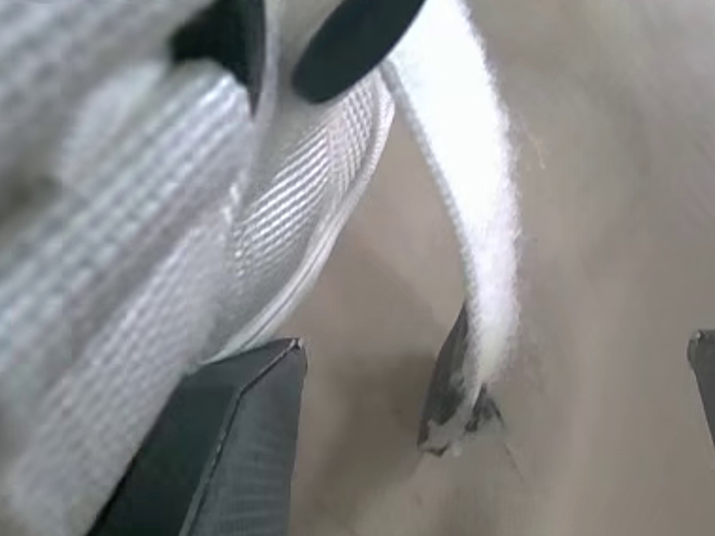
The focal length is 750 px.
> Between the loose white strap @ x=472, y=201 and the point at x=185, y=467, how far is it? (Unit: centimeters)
It comes to 4.4 cm.
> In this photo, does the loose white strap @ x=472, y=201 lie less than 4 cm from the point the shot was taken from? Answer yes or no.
No
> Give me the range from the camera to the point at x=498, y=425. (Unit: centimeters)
Close to 12.4 cm.
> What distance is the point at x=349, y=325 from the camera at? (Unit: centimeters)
Somewhere near 12.8 cm.
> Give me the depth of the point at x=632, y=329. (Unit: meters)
Maybe 0.147 m.
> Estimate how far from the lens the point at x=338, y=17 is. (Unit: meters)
The point at x=338, y=17 sits about 0.066 m away.
